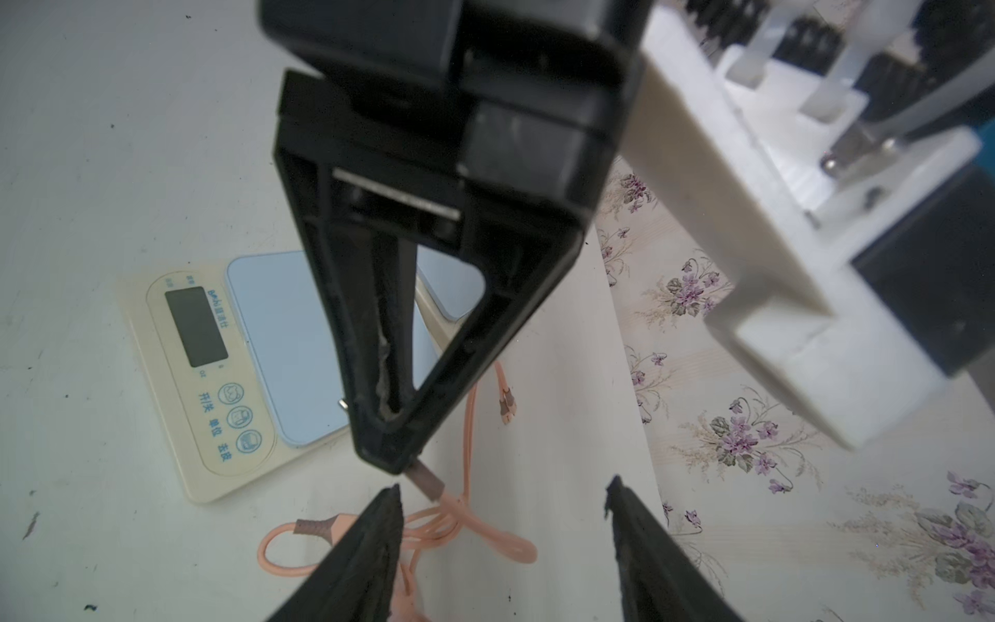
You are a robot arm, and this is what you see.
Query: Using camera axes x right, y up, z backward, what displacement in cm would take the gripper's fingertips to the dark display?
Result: (-19.3, 5.4, -11.9)
